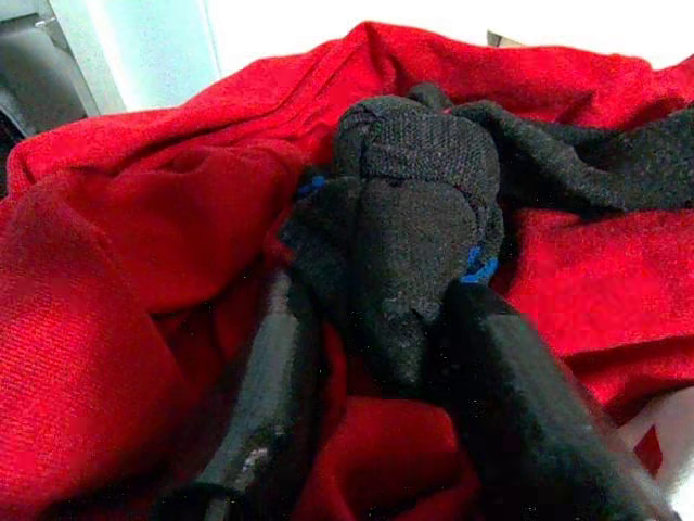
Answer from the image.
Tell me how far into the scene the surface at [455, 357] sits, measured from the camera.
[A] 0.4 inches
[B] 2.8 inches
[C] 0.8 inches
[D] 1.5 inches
B
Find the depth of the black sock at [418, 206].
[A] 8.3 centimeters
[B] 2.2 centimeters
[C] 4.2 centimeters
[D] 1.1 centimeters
A
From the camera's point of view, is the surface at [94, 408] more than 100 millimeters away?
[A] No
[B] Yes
A
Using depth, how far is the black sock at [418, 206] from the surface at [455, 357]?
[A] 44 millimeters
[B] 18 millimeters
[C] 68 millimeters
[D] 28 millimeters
D
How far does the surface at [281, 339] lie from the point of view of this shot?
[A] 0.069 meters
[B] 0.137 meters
A
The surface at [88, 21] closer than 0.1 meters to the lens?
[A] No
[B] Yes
A
